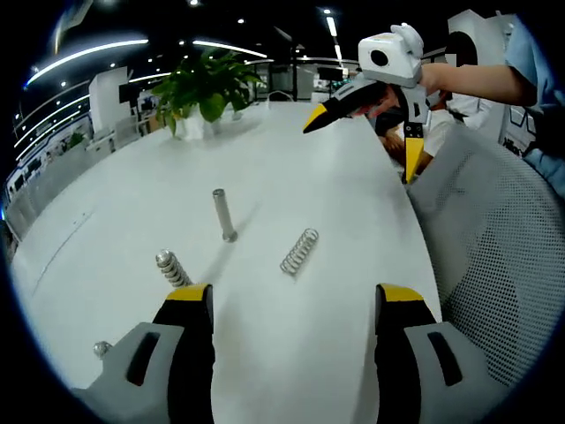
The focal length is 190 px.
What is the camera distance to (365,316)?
0.412ft

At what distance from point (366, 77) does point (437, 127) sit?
26.63 inches

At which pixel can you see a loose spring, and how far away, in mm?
[300, 252], 177 mm

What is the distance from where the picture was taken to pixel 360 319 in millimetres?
124

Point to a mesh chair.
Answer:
[494,230]

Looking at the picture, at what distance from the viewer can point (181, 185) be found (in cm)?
30.1

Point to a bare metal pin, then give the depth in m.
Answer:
[222, 215], 0.177 m

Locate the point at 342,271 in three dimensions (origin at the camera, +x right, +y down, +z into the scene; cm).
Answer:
(5.0, 6.2, 16.4)

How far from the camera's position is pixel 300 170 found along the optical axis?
1.109 feet

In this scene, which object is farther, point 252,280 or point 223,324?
point 252,280

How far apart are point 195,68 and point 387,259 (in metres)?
0.619

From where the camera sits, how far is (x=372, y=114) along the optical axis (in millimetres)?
256

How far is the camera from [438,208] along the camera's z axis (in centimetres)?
20.0

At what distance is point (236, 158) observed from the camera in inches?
15.35

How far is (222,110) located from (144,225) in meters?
0.402

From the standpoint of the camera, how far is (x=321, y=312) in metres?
0.133

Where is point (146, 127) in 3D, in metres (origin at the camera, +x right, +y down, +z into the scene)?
(-3.115, -1.706, 2.896)

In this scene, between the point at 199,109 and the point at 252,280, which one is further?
the point at 199,109

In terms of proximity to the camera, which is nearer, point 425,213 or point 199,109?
point 425,213

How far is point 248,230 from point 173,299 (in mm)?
136
